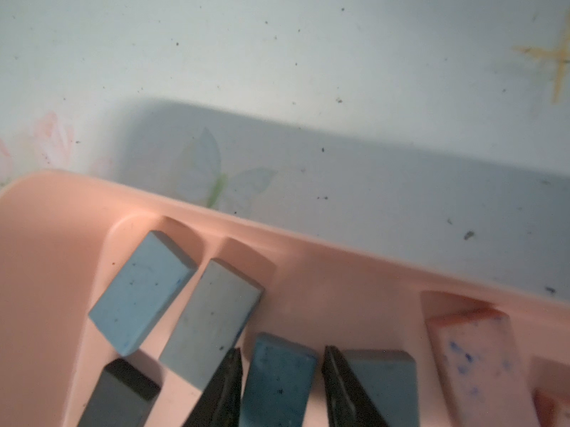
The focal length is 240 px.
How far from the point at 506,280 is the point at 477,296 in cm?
1.4

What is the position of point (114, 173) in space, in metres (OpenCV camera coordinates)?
(-0.087, -0.019, 0.120)

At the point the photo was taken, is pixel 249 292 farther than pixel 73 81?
No

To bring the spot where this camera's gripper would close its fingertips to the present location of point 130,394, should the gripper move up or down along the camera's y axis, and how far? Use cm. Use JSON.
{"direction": "down", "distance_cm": 1.9}

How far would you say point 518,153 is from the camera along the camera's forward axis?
0.340 ft

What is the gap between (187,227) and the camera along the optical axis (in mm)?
113

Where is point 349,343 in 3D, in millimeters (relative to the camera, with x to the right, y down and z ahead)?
(27, 51, 100)

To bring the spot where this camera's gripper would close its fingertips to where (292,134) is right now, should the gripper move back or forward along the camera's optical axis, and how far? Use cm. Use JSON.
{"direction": "forward", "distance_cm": 2.0}

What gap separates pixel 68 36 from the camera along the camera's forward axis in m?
0.129

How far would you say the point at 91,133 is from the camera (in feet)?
0.403

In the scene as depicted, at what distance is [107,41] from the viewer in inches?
4.98

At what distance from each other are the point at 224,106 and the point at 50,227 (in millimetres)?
88

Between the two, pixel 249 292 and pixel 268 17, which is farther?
pixel 268 17

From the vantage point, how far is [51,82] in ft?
0.418

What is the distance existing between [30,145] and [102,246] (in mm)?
70

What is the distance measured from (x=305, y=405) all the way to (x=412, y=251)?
0.234ft

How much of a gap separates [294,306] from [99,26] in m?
0.169

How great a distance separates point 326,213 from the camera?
0.109 m

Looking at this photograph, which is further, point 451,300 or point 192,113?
point 192,113

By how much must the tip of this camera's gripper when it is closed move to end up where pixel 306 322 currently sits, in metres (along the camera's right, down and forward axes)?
(0.012, -0.009, 0.009)

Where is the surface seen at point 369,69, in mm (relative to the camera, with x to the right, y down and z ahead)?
(38, -61, 113)

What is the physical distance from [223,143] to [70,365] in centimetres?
12.5

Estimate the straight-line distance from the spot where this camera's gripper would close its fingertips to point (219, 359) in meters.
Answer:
0.024

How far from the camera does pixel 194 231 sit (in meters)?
0.112

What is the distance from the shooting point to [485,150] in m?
0.105
